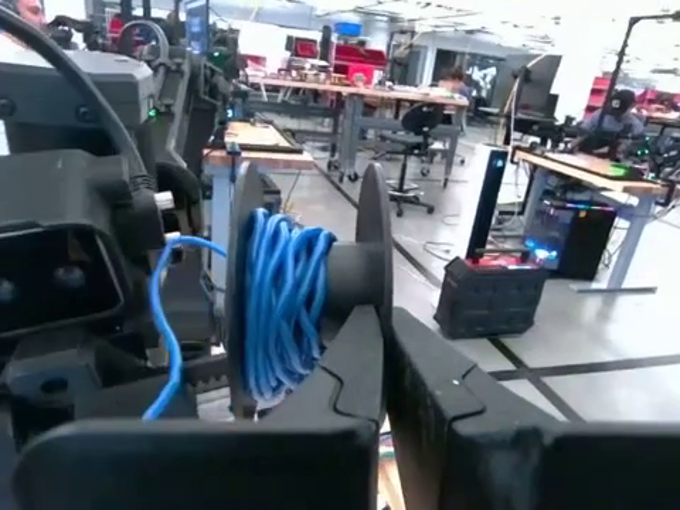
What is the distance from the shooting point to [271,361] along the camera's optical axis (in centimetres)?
11.6

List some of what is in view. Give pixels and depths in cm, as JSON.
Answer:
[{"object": "dark spool", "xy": [361, 247], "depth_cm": 12.2}]

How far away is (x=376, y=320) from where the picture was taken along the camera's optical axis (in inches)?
3.66

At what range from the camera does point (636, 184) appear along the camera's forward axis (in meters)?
2.597

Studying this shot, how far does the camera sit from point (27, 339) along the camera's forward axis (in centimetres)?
13.8

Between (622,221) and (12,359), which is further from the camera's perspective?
(622,221)

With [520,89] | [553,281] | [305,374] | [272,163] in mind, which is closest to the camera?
[305,374]

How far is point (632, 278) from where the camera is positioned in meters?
3.136

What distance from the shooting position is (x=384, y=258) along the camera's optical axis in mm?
109

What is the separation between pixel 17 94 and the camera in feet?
0.523

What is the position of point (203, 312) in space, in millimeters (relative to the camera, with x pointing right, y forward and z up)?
(-163, 542, -68)

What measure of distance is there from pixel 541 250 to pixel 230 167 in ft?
7.368

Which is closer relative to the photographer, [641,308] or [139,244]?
[139,244]

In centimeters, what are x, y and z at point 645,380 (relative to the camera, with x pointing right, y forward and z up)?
(141.0, 209.4, -57.9)

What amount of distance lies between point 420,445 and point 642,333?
116.07 inches

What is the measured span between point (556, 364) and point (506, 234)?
1.414 m

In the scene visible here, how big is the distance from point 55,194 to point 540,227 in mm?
3427

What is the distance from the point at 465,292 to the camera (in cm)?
214.1
